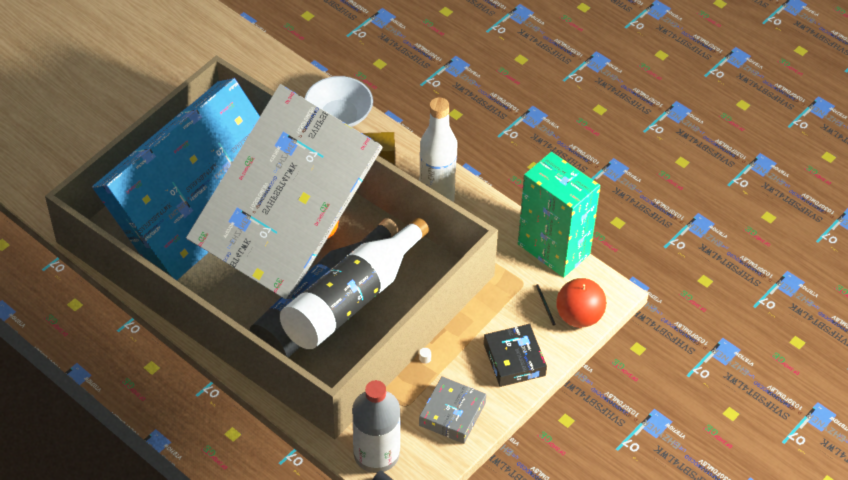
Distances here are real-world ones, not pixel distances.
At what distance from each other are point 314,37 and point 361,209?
163.8cm

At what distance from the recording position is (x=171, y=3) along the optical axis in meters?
3.21

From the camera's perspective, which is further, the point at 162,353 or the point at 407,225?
the point at 162,353

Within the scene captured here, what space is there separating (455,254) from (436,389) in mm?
279

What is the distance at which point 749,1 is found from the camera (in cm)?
457.7

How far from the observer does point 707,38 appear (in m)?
4.49

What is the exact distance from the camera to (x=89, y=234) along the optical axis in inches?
108.39

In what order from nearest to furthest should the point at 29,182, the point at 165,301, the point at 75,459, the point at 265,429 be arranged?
the point at 75,459 → the point at 165,301 → the point at 29,182 → the point at 265,429

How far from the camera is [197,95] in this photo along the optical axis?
2.97m

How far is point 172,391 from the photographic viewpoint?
380.6cm

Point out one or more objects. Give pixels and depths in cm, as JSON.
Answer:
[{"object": "box", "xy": [284, 192], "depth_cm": 265.8}]

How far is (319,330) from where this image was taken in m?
2.60

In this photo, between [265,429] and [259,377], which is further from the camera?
[265,429]

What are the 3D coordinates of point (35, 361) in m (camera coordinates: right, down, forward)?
(-0.532, 0.166, 2.389)

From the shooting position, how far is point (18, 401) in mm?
2552

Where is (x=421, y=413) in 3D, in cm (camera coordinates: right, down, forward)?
(-0.4, 26.3, 264.0)

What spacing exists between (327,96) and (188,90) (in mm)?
260

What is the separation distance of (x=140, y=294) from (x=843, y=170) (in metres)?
2.08
